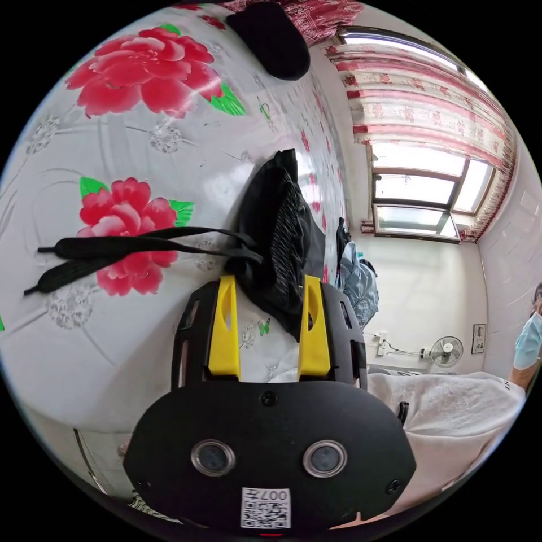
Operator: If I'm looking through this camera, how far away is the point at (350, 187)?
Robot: Its depth is about 166.7 cm.
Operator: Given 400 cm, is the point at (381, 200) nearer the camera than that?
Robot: Yes.
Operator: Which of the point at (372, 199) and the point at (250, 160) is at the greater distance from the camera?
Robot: The point at (372, 199) is the more distant one.
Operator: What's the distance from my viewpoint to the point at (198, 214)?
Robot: Somewhere near 11.9 cm.
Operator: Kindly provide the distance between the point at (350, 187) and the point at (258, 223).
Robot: The distance is about 208.3 cm.
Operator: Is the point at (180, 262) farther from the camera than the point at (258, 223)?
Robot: No.
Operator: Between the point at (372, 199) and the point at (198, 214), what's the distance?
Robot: Straight line: 256.0 cm.
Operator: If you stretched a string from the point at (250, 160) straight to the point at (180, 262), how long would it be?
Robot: My estimate is 15.5 cm.
